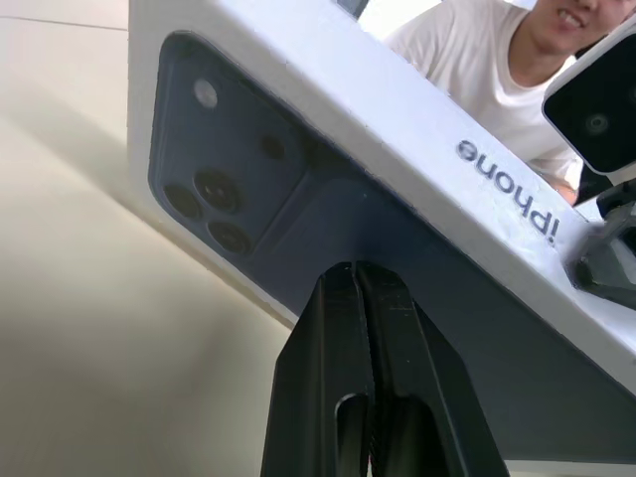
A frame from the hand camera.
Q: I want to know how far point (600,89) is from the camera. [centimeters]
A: 14.5 centimeters
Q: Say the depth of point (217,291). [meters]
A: 0.134 meters
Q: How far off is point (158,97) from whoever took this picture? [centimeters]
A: 9.1 centimeters
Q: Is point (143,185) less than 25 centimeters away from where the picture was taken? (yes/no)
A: yes
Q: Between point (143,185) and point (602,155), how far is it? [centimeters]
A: 17.3 centimeters
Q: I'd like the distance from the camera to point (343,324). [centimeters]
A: 6.7 centimeters
